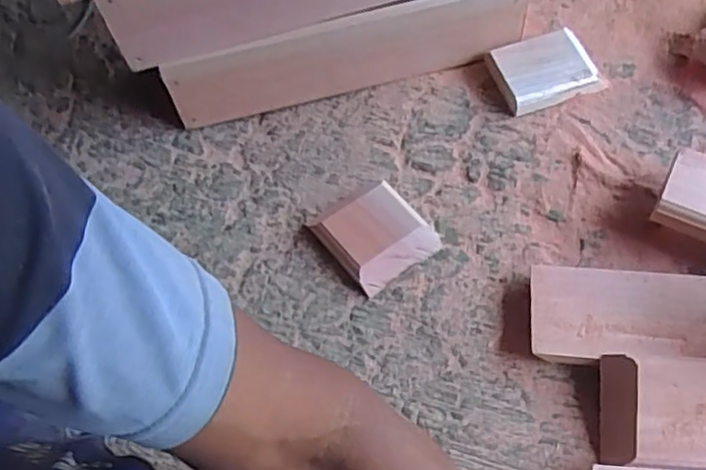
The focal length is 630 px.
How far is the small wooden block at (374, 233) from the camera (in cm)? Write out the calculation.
Opposite edges: (338, 265), (415, 210)
Real size ≈ 11.3 cm
Apparent size = √((415 − 338)² + (265 − 210)²) = 95 px
Distance = focal length × real size / apparent size = 630 × 11.3 / 95 = 74.9 cm
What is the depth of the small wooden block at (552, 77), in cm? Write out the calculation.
Opposite edges: (496, 86), (589, 56)
Real size ≈ 13.2 cm
Apparent size = √((589 − 496)² + (86 − 56)²) = 98 px
Distance = focal length × real size / apparent size = 630 × 13.2 / 98 = 84.9 cm
